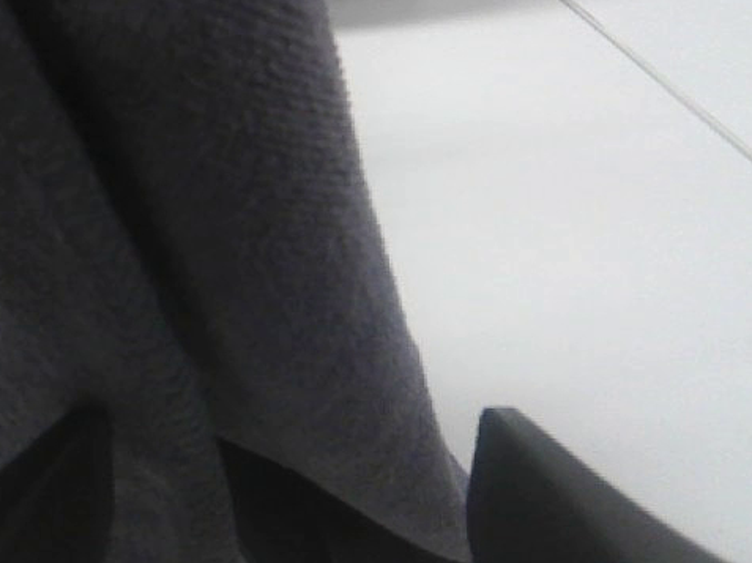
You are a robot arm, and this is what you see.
### left or right to line up w/ the towel at column 103, row 224?
left

### Vertically, in the gripper's view, how far is the towel at column 103, row 224 from the jaws' center line? No need to be exact. Write numbers in words.
forty-one millimetres up

